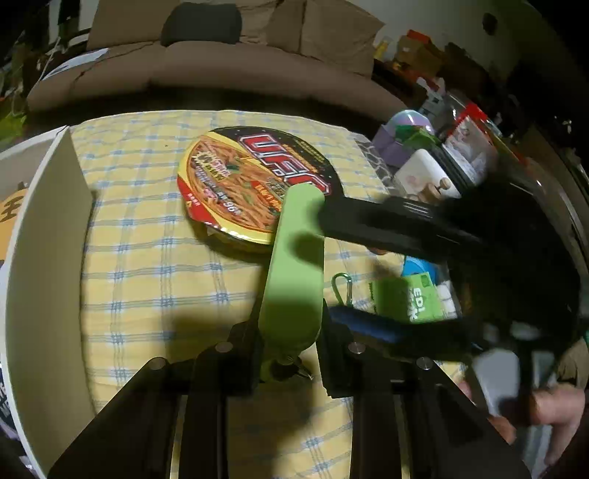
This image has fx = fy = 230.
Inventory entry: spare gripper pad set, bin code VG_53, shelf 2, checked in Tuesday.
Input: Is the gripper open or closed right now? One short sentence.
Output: The gripper is closed on a light green object.
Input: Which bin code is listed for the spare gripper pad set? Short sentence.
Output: The bin code is VG_53.
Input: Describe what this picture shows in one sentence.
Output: A black gripper holds a light green object over a table with a yellow checked cloth, with a UFO instant noodle bowl behind it, assorted clutter to the right and a brown sofa in the background.
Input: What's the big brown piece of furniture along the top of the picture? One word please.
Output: Sofa
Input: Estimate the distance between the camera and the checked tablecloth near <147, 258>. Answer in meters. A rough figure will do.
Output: 0.16
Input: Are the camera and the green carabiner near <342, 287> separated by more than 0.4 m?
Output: no
